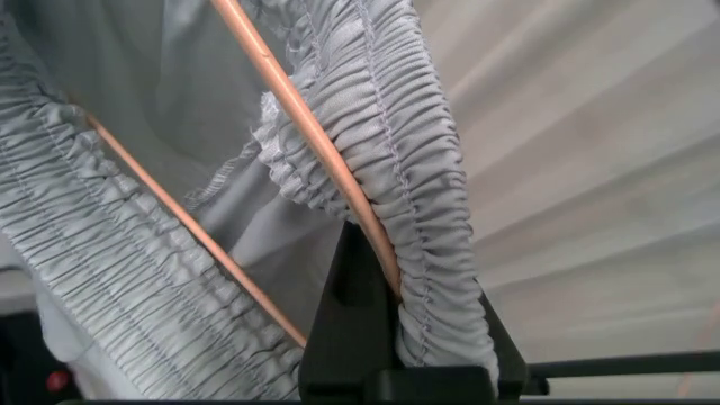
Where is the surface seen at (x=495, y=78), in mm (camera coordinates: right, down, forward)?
(399, -362, 1048)

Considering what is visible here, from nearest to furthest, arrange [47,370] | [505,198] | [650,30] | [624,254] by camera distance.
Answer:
[47,370]
[650,30]
[624,254]
[505,198]

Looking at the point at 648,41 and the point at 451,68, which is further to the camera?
the point at 451,68

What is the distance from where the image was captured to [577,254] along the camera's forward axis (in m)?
1.021

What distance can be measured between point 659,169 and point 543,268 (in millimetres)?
414

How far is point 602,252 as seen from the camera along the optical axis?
97.1 centimetres

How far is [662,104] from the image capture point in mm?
787

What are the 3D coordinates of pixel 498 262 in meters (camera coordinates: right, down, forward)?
(0.471, 0.201, 1.211)

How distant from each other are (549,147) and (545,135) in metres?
0.036

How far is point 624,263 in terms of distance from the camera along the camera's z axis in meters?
0.941

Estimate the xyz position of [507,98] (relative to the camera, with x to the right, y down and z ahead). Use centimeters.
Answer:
(43.1, -30.1, 104.0)

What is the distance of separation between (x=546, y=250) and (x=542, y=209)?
0.129 metres

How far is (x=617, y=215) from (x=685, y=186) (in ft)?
0.506

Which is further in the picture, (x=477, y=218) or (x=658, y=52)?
(x=477, y=218)

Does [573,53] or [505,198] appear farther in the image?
[505,198]

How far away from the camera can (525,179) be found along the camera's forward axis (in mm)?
1070

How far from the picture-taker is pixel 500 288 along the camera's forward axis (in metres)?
1.244

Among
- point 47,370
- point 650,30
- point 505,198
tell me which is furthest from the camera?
point 505,198

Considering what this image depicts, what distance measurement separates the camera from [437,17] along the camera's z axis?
1125 millimetres

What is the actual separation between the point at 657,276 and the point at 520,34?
71.5cm

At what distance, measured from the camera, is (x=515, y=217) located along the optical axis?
112.4 centimetres

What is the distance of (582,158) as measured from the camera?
3.075ft

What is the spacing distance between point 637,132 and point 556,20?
1.092ft
